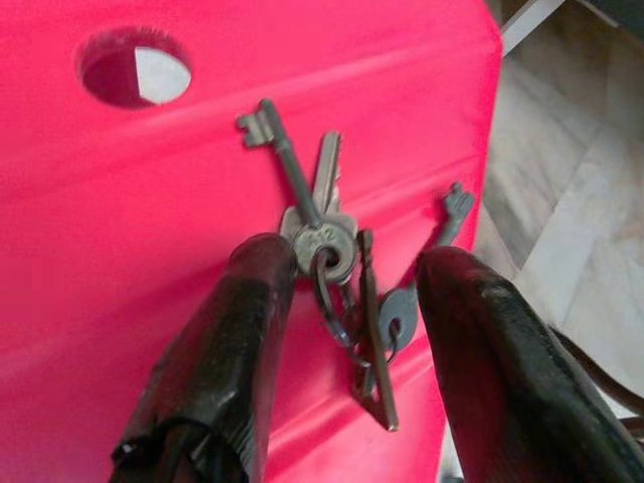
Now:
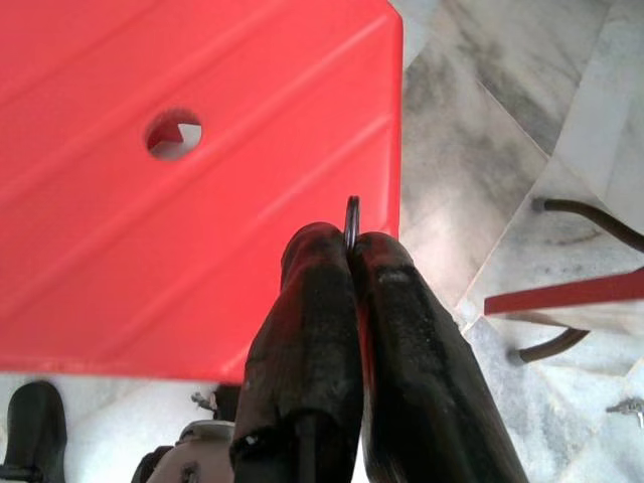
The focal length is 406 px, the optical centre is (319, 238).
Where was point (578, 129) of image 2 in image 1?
[548, 251]
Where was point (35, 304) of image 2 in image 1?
out of view
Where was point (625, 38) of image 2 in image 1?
[596, 180]
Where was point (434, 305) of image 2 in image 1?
on the gripper
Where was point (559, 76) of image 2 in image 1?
[539, 196]
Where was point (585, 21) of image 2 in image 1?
[566, 153]
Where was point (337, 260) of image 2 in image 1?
on the gripper
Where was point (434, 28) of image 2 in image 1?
hidden
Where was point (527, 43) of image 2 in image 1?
[516, 155]
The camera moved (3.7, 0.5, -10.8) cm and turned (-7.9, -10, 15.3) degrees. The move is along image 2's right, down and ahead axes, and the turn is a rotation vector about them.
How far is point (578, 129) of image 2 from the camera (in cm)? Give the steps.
Same point in image 1: (548, 251)
Lens distortion: small
Without the rotation = (548, 251) rotated by (7.9, 10, -15.3) degrees = (643, 113)
Shift in x = 643 − 578 = 65 px
Pixels from centre = 643 − 319 = 324 px
Depth = (focal length × move right − pixels from centre × move ahead) / shift = (406 × 3.7 − 324 × (-10.8)) / 65 = (1502.2 − (-3499.2)) / 65 = 5001.4 / 65 = 76.9 cm
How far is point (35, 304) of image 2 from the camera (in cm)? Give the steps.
Same point in image 1: out of view, so can't triangulate
Depth ≈ 20.3 cm
